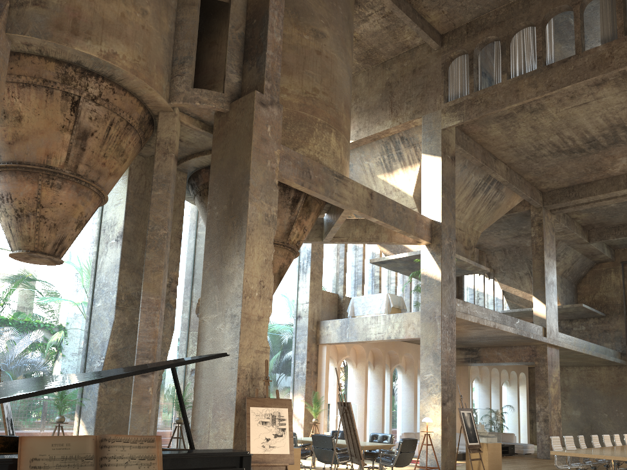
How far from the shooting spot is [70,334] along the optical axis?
145 feet

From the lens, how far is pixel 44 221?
29.8 feet

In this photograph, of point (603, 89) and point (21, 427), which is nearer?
point (603, 89)

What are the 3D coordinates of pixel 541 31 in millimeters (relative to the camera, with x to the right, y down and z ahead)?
(5430, -4783, 14130)

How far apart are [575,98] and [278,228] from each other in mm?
8486

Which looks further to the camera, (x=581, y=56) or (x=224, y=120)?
(x=581, y=56)

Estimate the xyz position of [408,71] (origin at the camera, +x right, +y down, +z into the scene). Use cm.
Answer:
(270, -458, 1672)

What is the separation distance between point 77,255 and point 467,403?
32.5 metres

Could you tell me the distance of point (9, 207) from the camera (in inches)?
355

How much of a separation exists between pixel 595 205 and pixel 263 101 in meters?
15.1

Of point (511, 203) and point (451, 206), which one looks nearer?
point (451, 206)

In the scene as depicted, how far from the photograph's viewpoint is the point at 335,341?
16.6 metres

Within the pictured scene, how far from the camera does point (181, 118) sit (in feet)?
33.7

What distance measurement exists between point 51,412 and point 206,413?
123ft

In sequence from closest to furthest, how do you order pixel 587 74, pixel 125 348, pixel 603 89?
1. pixel 125 348
2. pixel 587 74
3. pixel 603 89

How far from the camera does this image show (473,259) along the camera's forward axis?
25.4m

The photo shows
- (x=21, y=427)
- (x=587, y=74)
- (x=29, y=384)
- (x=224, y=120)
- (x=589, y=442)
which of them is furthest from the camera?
(x=21, y=427)

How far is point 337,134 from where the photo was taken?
12.6 m

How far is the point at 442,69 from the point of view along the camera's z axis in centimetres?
1590

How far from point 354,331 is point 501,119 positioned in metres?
7.12

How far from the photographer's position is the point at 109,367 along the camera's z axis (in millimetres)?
10698

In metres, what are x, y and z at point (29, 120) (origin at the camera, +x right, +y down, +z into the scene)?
(-4.25, -1.69, 8.79)

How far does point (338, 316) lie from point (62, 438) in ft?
55.6
